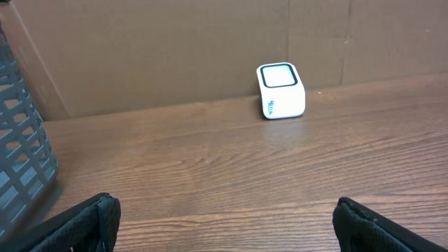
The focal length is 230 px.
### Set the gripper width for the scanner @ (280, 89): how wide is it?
9.2 centimetres.

